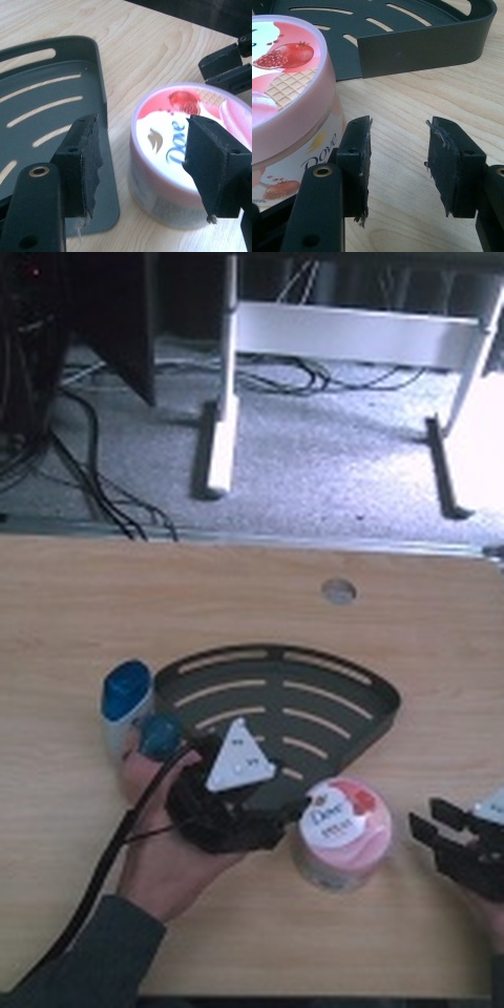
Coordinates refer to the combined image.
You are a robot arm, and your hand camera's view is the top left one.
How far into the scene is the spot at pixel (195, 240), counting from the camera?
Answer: Looking through the camera, the spot at pixel (195, 240) is about 177 millimeters away.
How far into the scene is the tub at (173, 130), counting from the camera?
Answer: Looking through the camera, the tub at (173, 130) is about 155 millimeters away.
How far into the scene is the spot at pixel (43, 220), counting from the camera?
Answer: Looking through the camera, the spot at pixel (43, 220) is about 53 millimeters away.
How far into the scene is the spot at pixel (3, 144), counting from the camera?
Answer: Looking through the camera, the spot at pixel (3, 144) is about 222 millimeters away.
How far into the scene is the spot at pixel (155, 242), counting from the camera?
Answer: Looking through the camera, the spot at pixel (155, 242) is about 175 millimeters away.
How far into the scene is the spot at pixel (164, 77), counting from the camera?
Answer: Looking through the camera, the spot at pixel (164, 77) is about 302 millimeters away.
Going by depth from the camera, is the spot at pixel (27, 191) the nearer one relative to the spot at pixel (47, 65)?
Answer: yes
